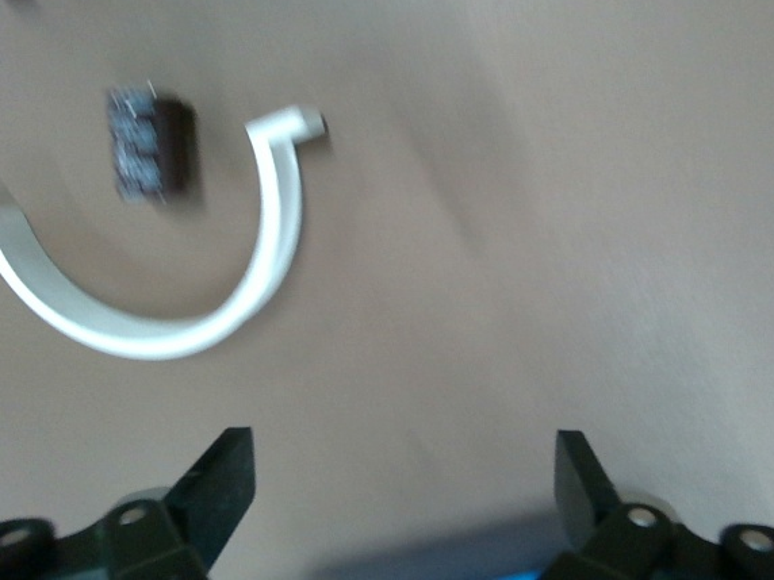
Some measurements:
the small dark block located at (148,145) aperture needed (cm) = 3.6
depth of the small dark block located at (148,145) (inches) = 9.0
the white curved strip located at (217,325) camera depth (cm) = 25.2
